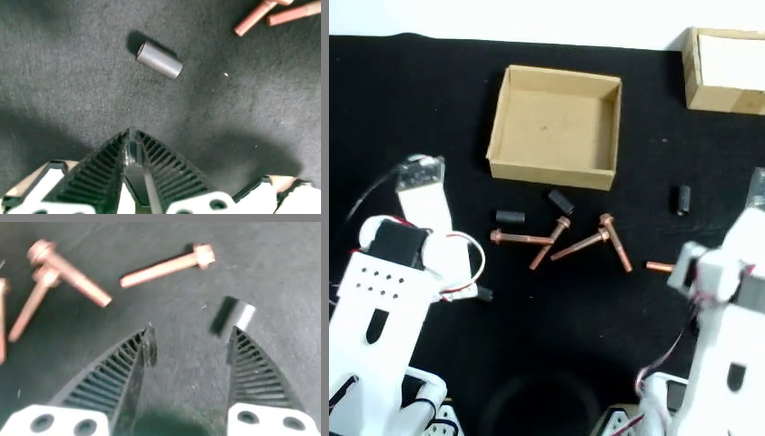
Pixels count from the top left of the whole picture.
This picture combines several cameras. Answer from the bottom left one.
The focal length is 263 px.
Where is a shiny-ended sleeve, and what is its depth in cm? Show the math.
Position in the image: (231, 315)
Opposite edges: (223, 337), (241, 301)
Apparent size = √((241 − 223)² + (337 − 301)²) = 40 px
Actual size ≈ 3.1 cm
Depth = focal length × actual size / apparent size = 263 × 3.1 / 40 = 20.4 cm
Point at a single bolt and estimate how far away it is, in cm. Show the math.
Position in the image: (168, 267)
Opposite edges: (126, 274), (213, 253)
Apparent size = √((213 − 126)² + (274 − 253)²) = 89 px
Actual size ≈ 7.4 cm
Depth = focal length × actual size / apparent size = 263 × 7.4 / 89 = 21.9 cm
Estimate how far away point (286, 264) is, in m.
0.206
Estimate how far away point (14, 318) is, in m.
0.239
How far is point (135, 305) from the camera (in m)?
0.225
